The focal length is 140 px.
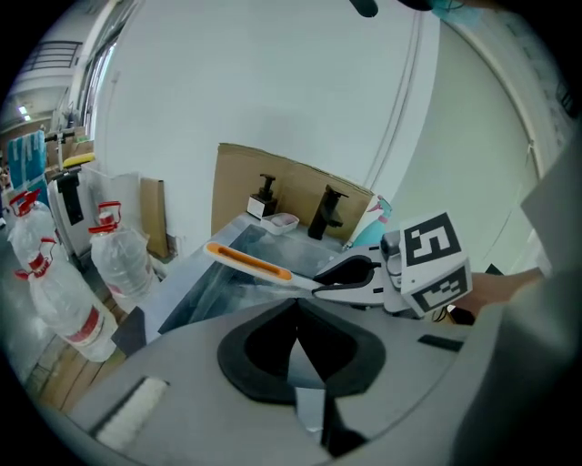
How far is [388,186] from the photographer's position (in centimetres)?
43.3

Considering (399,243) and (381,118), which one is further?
(381,118)

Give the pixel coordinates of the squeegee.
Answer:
(247, 263)

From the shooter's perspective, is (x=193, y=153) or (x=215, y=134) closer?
(x=215, y=134)

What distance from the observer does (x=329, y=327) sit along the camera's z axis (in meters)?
0.07

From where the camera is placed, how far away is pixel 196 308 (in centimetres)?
20.4

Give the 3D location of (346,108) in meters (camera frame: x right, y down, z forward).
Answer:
(0.185, -0.417, 0.354)

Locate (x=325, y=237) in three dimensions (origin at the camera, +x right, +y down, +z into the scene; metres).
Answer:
(0.116, 0.019, 0.477)

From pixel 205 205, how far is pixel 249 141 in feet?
1.14

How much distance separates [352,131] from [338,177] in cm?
17.0

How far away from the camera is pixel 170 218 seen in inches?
24.66

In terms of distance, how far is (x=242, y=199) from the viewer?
51.6 cm

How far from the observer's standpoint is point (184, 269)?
196 mm

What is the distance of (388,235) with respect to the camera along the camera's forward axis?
147mm

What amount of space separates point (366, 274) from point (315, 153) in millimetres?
421

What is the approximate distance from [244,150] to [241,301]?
48.8 cm

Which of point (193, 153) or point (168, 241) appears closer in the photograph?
point (193, 153)

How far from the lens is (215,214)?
56.3cm
